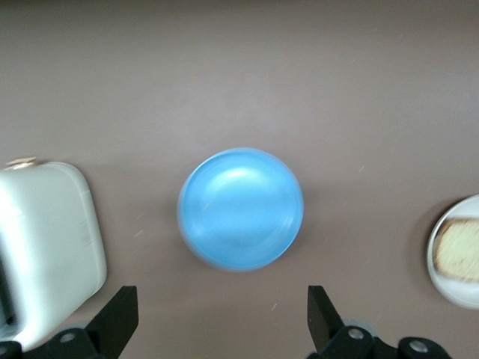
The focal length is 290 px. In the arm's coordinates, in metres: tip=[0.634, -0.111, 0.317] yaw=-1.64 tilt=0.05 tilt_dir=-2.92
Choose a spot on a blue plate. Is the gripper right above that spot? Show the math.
Blue plate: pixel (241, 209)
Going straight down, the gripper lands at: (233, 194)
Error right in the image ≈ 0.013 m
Error up in the image ≈ -0.025 m
Image right, in the arm's axes = (cos(yaw), sin(yaw)) = (cos(-1.64), sin(-1.64)) = (-0.069, -0.998)
Image up, in the arm's axes = (-sin(yaw), cos(yaw)) = (0.998, -0.069)
Move = error right × image right + error up × image up = 0.013 × (-0.069, -0.998) + (-0.025) × (0.998, -0.069) = (-0.026, -0.011) m
Target = tip + move = (0.634, -0.111) + (-0.026, -0.011) = (0.608, -0.122) m
Length of the move = √((-0.026)² + (-0.011)²) = 0.028 m
Lined up (within 0.02 m)? 0.028 ≥ 0.02, so no
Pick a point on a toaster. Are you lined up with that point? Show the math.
Toaster: pixel (46, 250)
Going straight down, the gripper lands at: (233, 194)
Error right in the image ≈ -0.232 m
Error up in the image ≈ -0.043 m
Image right, in the arm's axes = (cos(yaw), sin(yaw)) = (cos(-1.64), sin(-1.64)) = (-0.069, -0.998)
Image up, in the arm's axes = (-sin(yaw), cos(yaw)) = (0.998, -0.069)
Move = error right × image right + error up × image up = -0.232 × (-0.069, -0.998) + (-0.043) × (0.998, -0.069) = (-0.027, 0.235) m
Target = tip + move = (0.634, -0.111) + (-0.027, 0.235) = (0.607, 0.124) m
Length of the move = √((-0.027)² + 0.235²) = 0.237 m
Lined up (within 0.02 m)? 0.237 ≥ 0.02, so no
